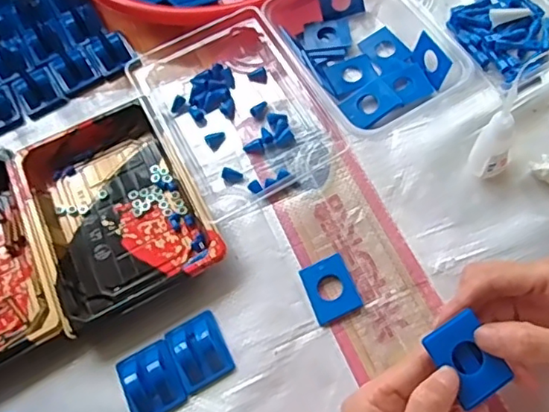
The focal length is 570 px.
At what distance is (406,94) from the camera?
1.494ft

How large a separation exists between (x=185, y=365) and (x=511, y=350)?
0.669ft

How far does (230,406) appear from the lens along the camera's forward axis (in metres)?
0.382

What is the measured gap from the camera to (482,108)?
441mm

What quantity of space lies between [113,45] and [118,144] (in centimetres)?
9.9

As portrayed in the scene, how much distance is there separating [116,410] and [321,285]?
0.498ft

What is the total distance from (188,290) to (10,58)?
280 mm

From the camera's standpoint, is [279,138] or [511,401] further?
[279,138]

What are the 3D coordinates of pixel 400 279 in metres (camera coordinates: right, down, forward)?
(0.088, 0.051, 0.395)

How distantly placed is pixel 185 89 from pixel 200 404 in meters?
0.254

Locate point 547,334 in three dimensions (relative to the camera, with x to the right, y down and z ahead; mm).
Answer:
(144, 68, 292)

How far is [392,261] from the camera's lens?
0.401 metres

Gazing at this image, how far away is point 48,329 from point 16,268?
7.1 cm

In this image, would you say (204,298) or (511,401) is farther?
(204,298)

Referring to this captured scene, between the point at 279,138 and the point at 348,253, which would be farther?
the point at 279,138

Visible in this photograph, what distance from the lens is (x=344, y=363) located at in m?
0.380

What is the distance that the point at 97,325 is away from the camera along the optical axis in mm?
423

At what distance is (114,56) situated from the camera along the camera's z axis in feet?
1.711

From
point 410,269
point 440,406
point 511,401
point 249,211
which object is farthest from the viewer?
point 249,211

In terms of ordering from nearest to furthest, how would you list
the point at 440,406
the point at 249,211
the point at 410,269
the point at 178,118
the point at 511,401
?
the point at 440,406 → the point at 511,401 → the point at 410,269 → the point at 249,211 → the point at 178,118

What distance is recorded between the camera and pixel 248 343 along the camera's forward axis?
39.8cm

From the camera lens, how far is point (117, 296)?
1.395 ft

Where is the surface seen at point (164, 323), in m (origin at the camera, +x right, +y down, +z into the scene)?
(-0.072, 0.079, 0.415)
